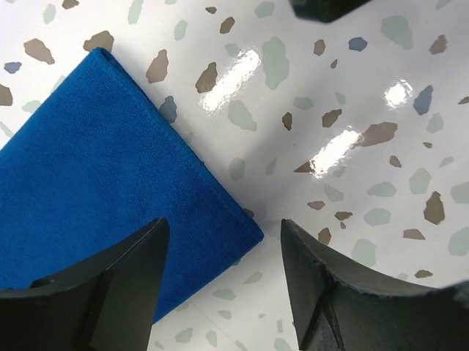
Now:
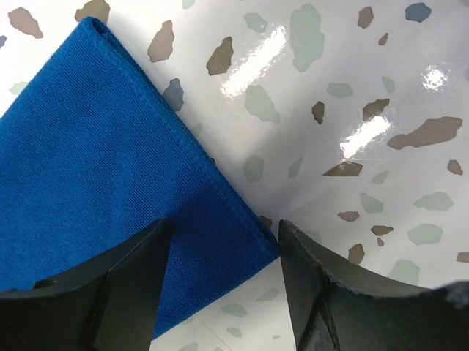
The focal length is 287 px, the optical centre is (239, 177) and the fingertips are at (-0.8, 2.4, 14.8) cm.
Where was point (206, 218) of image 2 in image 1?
[198, 211]
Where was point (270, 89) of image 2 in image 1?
[247, 103]
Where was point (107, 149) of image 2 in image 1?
[112, 156]
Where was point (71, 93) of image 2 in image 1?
[82, 110]
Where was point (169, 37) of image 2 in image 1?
[164, 63]
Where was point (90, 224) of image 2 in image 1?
[96, 222]
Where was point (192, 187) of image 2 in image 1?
[187, 185]
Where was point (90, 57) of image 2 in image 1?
[100, 80]
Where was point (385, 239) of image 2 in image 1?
[346, 223]
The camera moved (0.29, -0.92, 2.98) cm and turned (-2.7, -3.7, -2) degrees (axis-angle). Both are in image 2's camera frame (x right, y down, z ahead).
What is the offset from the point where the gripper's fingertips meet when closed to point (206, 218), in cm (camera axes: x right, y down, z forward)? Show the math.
In image 1: (198, 211)
Lens distortion: small
Without the rotation = (198, 211) rotated by (2.7, 3.7, 2) degrees = (216, 196)
Shift in y = 196 - 218 = -22 px
Pixels from centre = 196 - 177 = 19 px
Depth = (focal length * move down - pixels from centre * move ahead) / shift = (287 * (-0.92) - 19 * 2.98) / (-22) = (-264.04 - 56.62) / (-22) = -320.66 / (-22) = 14.6 cm
Right of the camera = (x - centre x) * depth / focal length = (206 - 239) * 14.6 / 287 = -1.7 cm
Down from the camera = (y - centre y) * depth / focal length = (218 - 177) * 14.6 / 287 = 2.1 cm
Offset = (right, down, depth) - fingertips = (-1.7, 2.1, 14.6) - (-0.8, 2.4, 14.8) = (-0.9, -0.3, -0.2) cm
Between the fingers? yes
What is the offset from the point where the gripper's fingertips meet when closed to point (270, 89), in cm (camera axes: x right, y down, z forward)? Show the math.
In image 1: (247, 103)
Lens distortion: small
Without the rotation = (247, 103) rotated by (2.7, 3.7, 2) degrees = (269, 89)
Shift in x = 269 - 270 = -1 px, too small to triangulate
Estimated depth ≈ 13.7 cm
Right of the camera = (x - centre x) * depth / focal length = (270 - 239) * 13.7 / 287 = 1.5 cm
Down from the camera = (y - centre y) * depth / focal length = (89 - 177) * 13.7 / 287 = -4.2 cm
Offset = (right, down, depth) - fingertips = (1.5, -4.2, 13.7) - (-0.8, 2.4, 14.8) = (2.3, -6.6, -1.1) cm
Between the fingers? no
